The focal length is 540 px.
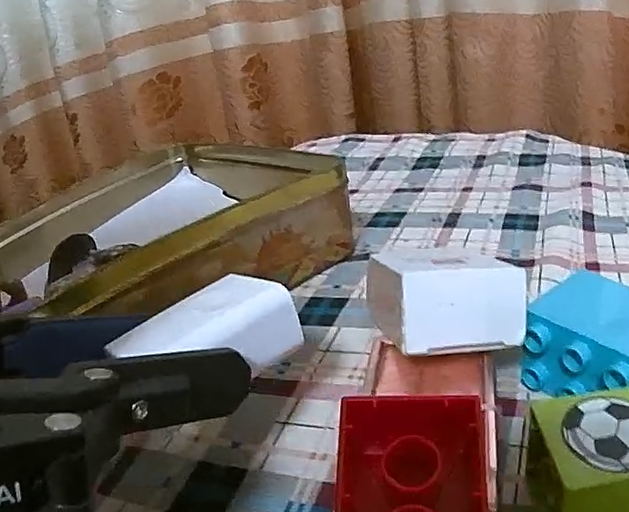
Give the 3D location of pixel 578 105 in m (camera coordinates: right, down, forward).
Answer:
(0.276, -0.183, 0.535)

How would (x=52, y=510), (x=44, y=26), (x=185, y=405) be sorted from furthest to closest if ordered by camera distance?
(x=44, y=26)
(x=185, y=405)
(x=52, y=510)

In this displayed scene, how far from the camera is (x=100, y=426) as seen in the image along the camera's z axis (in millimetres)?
100

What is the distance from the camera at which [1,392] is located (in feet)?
0.307

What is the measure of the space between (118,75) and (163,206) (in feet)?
1.624

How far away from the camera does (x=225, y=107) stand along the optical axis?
2.387ft

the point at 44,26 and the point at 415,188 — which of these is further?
the point at 44,26

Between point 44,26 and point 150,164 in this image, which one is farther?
point 44,26

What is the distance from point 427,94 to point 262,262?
458 millimetres

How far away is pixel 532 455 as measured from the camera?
12.6 centimetres

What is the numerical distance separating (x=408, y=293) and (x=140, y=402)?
3.25 inches

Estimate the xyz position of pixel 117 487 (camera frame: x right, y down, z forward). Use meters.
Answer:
(-0.073, 0.077, 0.171)

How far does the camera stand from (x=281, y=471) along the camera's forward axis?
0.164 metres

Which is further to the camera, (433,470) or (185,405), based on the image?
(185,405)

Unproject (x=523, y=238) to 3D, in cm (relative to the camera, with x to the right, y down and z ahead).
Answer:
(11.2, -1.3, 28.1)

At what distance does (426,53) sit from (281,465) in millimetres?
563

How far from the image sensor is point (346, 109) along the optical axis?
0.688m

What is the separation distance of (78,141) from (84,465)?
906mm

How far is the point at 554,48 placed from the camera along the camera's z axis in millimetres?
533

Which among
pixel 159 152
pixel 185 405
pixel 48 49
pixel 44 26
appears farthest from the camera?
pixel 48 49

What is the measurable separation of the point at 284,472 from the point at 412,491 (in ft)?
0.246

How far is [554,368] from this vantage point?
6.36 inches

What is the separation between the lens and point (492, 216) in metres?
0.316
